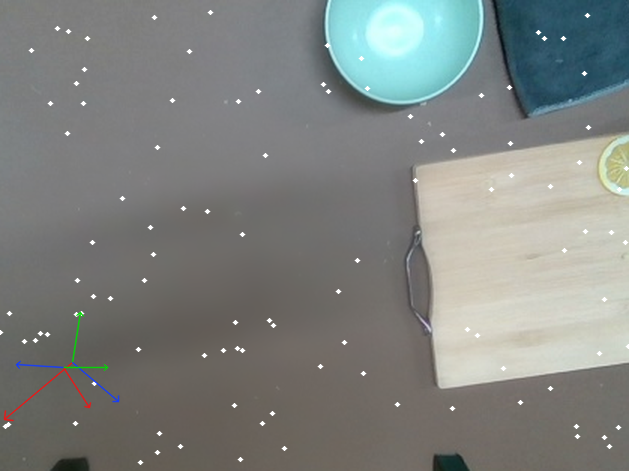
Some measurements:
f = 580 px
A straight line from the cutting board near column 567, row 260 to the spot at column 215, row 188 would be 14.0 inches long.
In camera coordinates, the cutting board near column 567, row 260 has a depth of 22.8 inches.
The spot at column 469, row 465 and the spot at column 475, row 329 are 6.5 inches apart.
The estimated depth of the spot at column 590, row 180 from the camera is 22.2 inches.
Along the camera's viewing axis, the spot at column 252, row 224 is 22.8 inches out.
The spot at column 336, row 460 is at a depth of 25.0 inches.
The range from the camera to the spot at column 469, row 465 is 25.1 inches.
